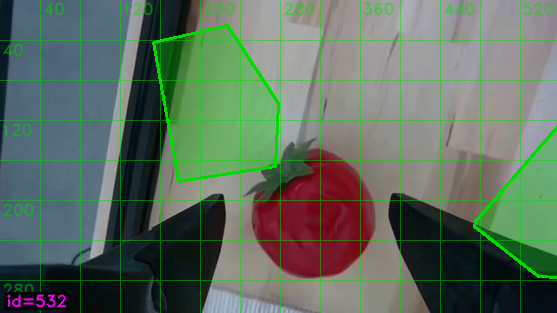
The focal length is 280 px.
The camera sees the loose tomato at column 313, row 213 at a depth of 13 cm.
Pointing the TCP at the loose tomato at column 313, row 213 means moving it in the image down.
